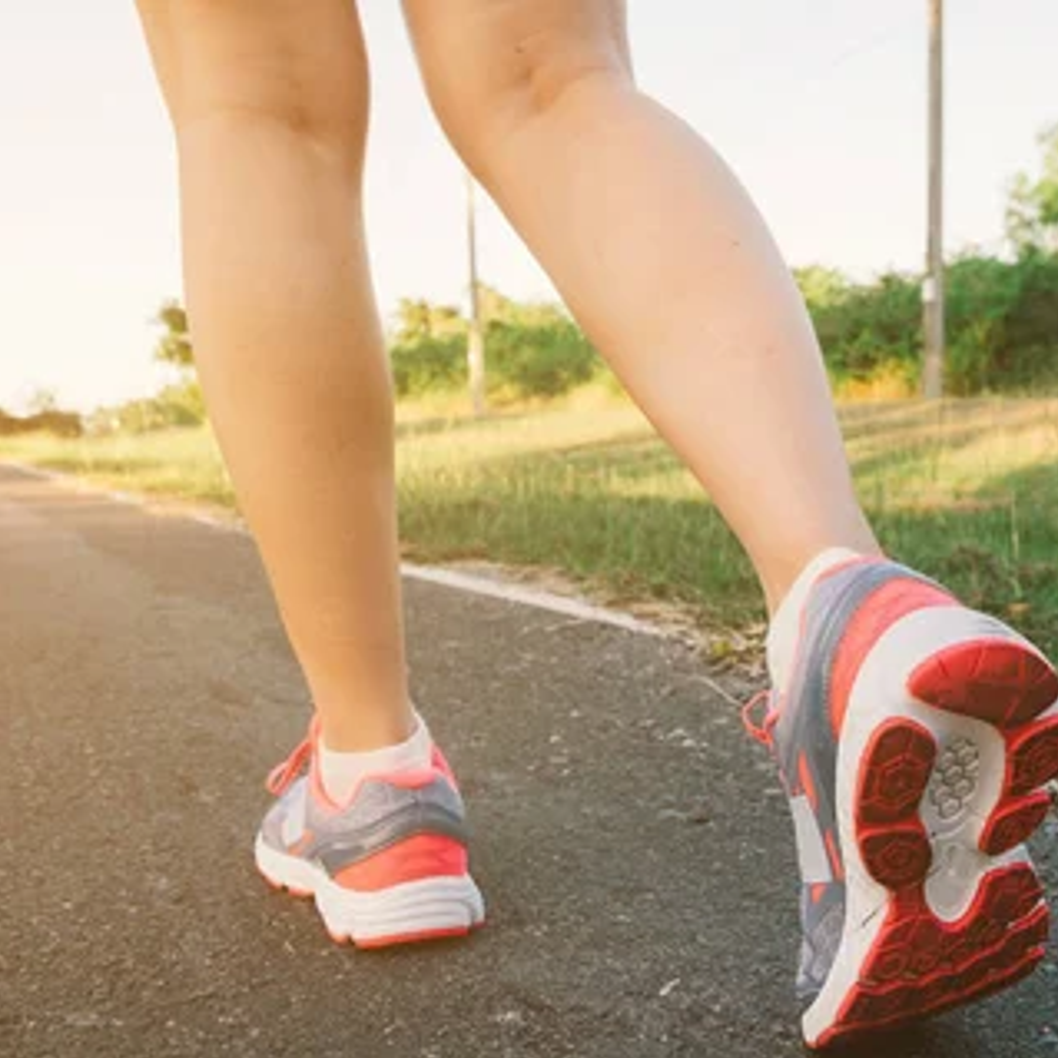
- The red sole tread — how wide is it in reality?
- It's about 89 mm across.
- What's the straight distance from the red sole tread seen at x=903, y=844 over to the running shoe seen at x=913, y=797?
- roughly 23 mm
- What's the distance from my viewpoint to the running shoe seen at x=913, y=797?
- Estimated at 696 mm.
